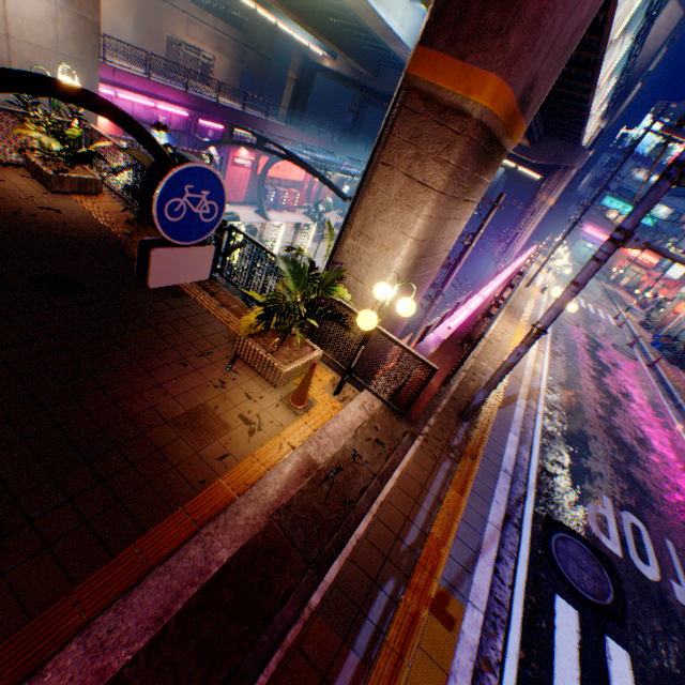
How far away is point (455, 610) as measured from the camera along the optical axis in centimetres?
400

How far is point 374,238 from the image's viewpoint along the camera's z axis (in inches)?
241

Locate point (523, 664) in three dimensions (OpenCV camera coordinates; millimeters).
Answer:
(2142, 3797, 4043)

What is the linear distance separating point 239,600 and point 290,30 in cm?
4082

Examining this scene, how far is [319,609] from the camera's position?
3484 mm

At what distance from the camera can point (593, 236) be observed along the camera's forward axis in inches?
2160

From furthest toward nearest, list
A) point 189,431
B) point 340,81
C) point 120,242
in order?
point 340,81 → point 120,242 → point 189,431

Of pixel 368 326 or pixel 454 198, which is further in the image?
pixel 454 198

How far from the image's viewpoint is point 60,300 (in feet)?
16.9

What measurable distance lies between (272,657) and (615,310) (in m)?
36.8

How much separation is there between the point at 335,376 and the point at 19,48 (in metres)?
17.5

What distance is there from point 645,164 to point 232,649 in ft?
231

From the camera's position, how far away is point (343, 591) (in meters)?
3.70

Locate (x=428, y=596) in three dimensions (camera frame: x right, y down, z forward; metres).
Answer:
(1.01, 2.98, 4.01)

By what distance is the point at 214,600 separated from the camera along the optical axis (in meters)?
3.06

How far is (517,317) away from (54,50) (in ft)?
70.7

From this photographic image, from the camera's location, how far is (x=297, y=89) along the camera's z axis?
40.1 m

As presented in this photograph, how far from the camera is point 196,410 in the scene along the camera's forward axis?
457 cm

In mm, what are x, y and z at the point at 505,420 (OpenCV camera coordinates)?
(3732, 1774, 7832)

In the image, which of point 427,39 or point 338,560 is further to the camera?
point 427,39

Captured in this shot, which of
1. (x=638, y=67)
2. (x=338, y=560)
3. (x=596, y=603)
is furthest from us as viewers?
(x=638, y=67)

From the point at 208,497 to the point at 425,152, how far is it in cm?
559

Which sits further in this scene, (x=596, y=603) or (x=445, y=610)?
(x=596, y=603)
